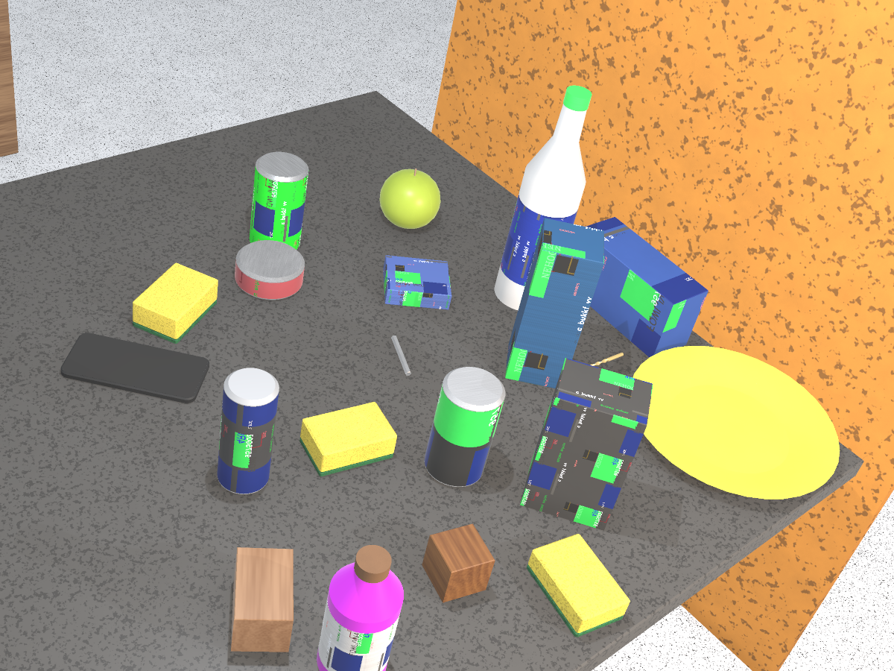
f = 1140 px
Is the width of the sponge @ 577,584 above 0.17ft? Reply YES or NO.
YES
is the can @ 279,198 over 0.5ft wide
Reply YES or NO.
NO
